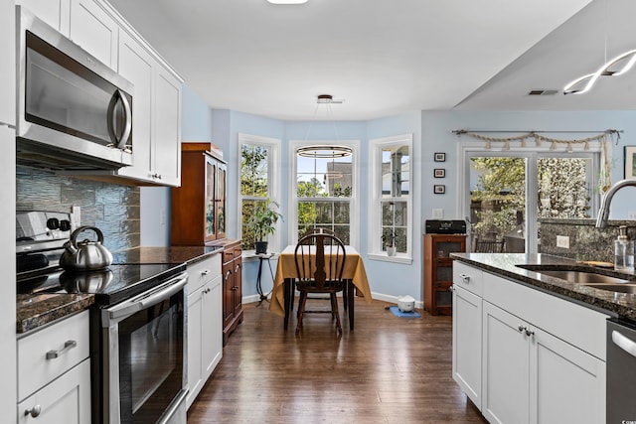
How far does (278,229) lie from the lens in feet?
17.4

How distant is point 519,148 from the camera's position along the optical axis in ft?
16.3

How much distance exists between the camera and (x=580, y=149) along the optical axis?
16.4 feet

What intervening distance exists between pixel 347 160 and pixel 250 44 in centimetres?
276

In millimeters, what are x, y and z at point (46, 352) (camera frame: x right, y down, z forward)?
(-722, 372, 1006)

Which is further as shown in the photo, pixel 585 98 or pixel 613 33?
pixel 585 98

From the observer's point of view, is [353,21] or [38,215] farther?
[353,21]

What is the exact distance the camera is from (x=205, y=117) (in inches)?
180

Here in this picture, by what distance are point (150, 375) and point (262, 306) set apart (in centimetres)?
322

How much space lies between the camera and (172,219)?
334 centimetres

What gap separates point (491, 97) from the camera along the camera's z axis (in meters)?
4.39

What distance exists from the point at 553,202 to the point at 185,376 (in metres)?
4.96

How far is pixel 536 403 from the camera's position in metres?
1.54

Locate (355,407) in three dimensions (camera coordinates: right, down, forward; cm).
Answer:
(23, 119, 230)

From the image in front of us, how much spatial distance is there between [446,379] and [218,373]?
1.65 m

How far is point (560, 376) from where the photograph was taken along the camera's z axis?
4.58 feet

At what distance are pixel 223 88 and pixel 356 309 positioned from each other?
2970 millimetres

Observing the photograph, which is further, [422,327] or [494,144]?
[494,144]

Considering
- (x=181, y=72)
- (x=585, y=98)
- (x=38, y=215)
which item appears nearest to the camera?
(x=38, y=215)

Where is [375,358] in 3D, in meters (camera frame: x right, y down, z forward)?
(0.46, 1.19, 3.06)

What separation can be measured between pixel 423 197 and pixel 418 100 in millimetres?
1217

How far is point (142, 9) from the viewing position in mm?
2398

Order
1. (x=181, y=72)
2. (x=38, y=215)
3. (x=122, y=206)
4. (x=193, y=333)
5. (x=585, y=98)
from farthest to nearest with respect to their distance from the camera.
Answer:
(x=585, y=98), (x=181, y=72), (x=122, y=206), (x=193, y=333), (x=38, y=215)
